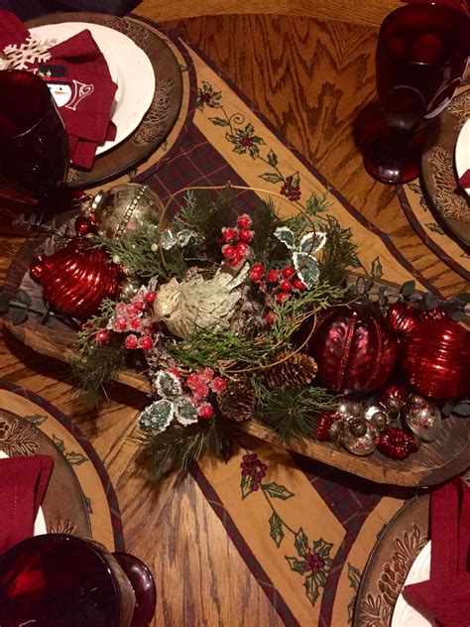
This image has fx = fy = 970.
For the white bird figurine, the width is 8 cm.
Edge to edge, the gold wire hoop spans 27 cm.
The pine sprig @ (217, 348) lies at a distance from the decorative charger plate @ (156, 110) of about 51 cm.
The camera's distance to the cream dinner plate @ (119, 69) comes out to 176 cm.
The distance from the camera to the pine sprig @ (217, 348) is 150 cm.
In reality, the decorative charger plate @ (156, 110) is 30 cm wide.
